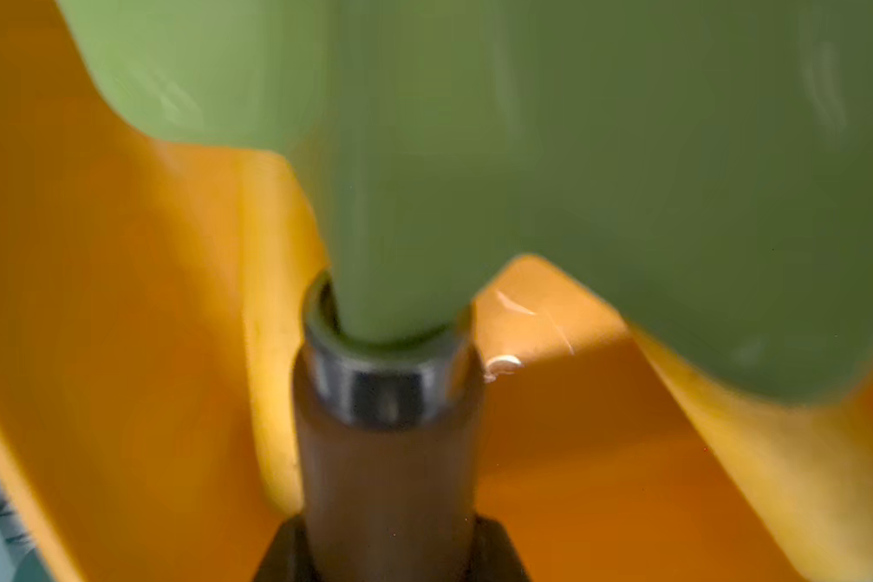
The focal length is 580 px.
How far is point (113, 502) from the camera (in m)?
0.118
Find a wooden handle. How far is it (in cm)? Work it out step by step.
Location: (849, 513)
Edges: (734, 481), (845, 401)
Size in pixels = √((845 - 734)² + (481 - 401)²) = 137 px
True size ≈ 2.3 cm
Depth = focal length × true size / size in pixels = 580 × 2.3 / 137 = 9.7 cm
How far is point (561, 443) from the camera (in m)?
0.154
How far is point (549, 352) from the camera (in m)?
0.149
